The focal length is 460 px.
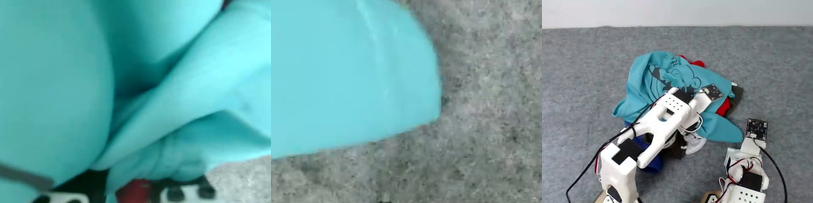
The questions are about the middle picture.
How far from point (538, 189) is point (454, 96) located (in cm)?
3.7

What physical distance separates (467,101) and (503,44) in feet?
0.069

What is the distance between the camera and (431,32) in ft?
0.472

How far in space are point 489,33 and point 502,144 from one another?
35 mm

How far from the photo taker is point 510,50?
0.142 metres

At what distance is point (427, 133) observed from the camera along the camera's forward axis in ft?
0.454

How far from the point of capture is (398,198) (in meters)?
0.135

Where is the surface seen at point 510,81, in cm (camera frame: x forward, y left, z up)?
(14.1, -3.2, 0.6)

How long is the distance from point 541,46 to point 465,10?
0.085ft

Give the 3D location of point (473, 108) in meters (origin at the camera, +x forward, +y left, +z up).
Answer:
(0.140, -0.020, -0.002)

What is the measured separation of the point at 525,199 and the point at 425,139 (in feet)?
0.113

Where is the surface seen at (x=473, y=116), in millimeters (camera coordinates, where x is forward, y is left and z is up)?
(139, -20, -4)

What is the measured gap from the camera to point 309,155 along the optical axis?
0.454 feet

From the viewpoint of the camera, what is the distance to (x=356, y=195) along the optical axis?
0.136 metres

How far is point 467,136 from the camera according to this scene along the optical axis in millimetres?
138

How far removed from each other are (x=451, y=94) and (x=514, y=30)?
0.092 ft

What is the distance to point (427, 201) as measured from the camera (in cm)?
13.5

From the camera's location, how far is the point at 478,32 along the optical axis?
144mm
